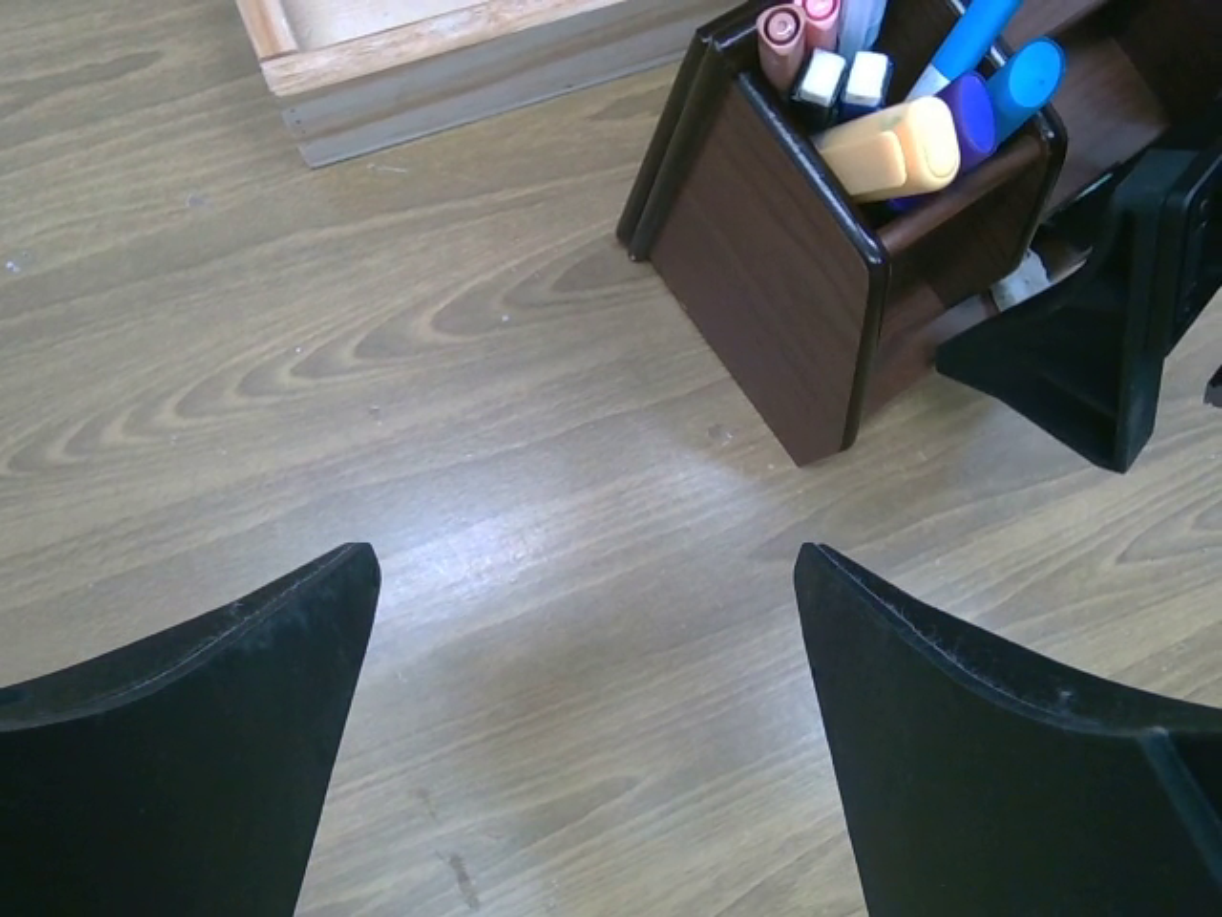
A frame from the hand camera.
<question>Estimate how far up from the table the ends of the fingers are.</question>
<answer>17.4 cm</answer>
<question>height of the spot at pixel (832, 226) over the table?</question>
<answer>13.2 cm</answer>
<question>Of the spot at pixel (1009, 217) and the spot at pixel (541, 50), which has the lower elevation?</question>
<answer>The spot at pixel (541, 50)</answer>
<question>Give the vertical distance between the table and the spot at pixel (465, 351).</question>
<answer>0.0 cm</answer>
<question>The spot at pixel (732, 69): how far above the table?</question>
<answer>14.1 cm</answer>
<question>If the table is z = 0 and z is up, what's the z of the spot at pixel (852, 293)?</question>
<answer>11.9 cm</answer>
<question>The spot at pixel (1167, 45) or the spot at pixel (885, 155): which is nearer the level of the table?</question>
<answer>The spot at pixel (1167, 45)</answer>
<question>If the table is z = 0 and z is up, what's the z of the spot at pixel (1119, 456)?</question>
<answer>10.9 cm</answer>
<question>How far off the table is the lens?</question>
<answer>32.4 cm</answer>
